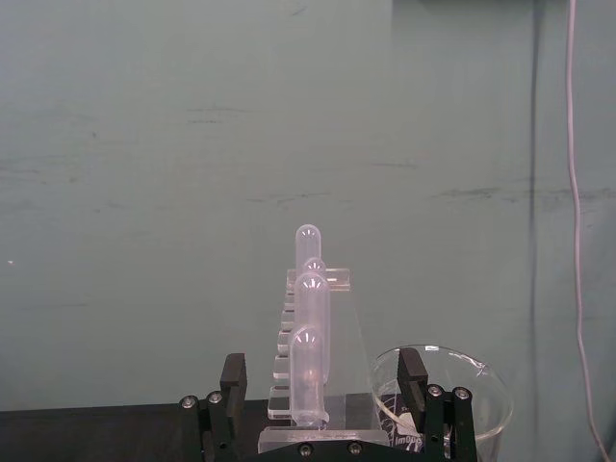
How far does the surface at <535, 112> lie from the point of view of this shot?
a) 58.3cm b) 29.7cm
a)
What is the distance between the camera and the surface at <553, 89>?
a) 192.3cm b) 57.7cm c) 105.3cm
b)
What distance separates the surface at <19, 79> from the camera?
a) 92.3cm b) 52.5cm
b)
Distance of the surface at <576, 129> from the lens?
a) 94.0cm b) 59.8cm c) 38.1cm
b)
depth from camera for the surface at <100, 165>
a) 57.0cm b) 33.8cm
a)
From where this photo was taken, how far away is the surface at <490, 155>?
a) 119.7cm b) 239.1cm c) 30.0cm d) 59.9cm
d)
Straight-line distance, the surface at <19, 79> to the surface at <490, 155>?
a) 70.3cm b) 36.0cm
a)
What's the camera depth reading for the surface at <38, 121>?
a) 17.8cm b) 95.5cm c) 54.5cm d) 31.1cm
c)
